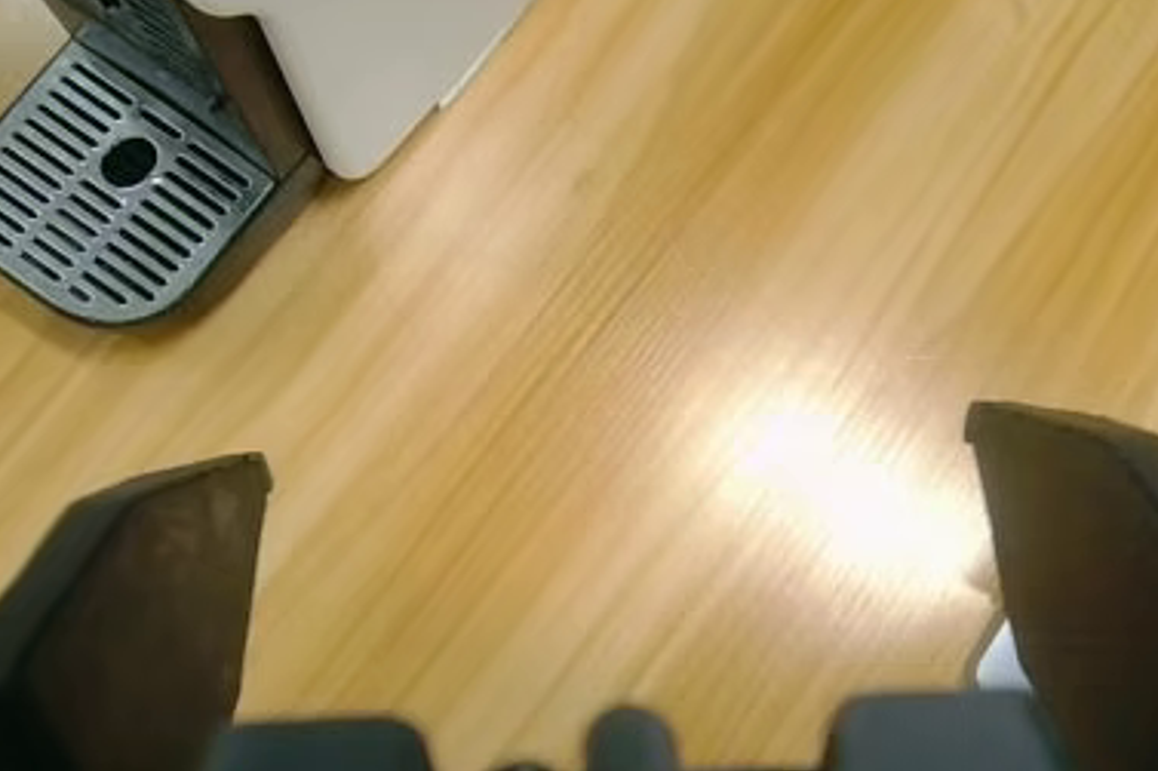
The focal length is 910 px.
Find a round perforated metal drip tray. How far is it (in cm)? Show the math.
Location: (105, 201)
Endpoints: (1, 121), (203, 273)
Apparent size = √((203 − 1)² + (273 − 121)²) = 253 px
Physical size ≈ 8.3 cm
Distance from the camera = focal length × physical size ÷ apparent size = 910 × 8.3 ÷ 253 = 29.9 cm
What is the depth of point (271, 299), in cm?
32.1
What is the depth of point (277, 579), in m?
0.310
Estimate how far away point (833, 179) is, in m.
0.344
